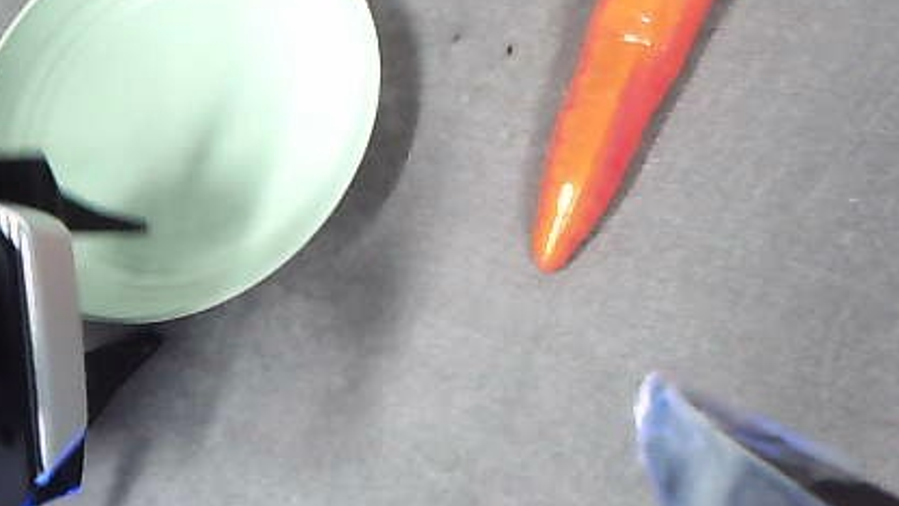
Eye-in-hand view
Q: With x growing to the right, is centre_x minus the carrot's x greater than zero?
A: No.
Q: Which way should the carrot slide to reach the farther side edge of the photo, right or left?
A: Left.
